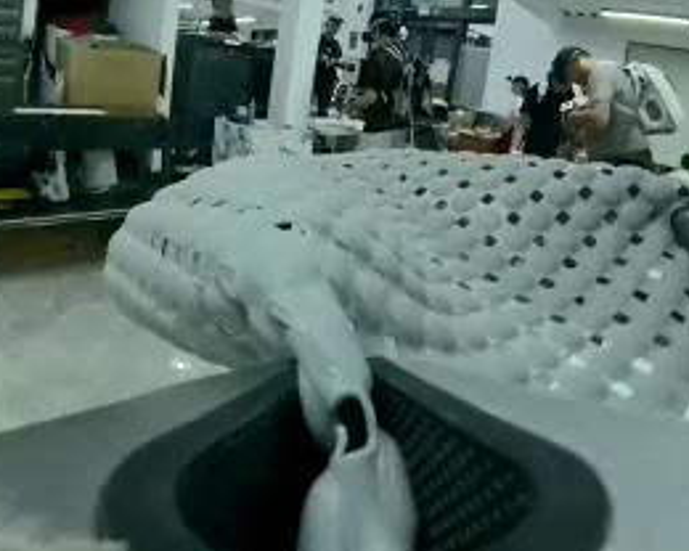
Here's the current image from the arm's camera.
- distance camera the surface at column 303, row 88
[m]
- It's 2.515 metres away.
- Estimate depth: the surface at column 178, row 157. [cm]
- Roughly 252.0 centimetres from the viewpoint.
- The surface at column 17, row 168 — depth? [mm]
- The surface at column 17, row 168 sits about 1835 millimetres away.
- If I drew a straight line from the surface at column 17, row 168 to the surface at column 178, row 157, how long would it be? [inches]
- About 40.9 inches, straight-line.
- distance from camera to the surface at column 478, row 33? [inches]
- Roughly 174.0 inches.
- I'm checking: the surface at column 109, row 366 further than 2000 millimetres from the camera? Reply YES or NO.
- NO
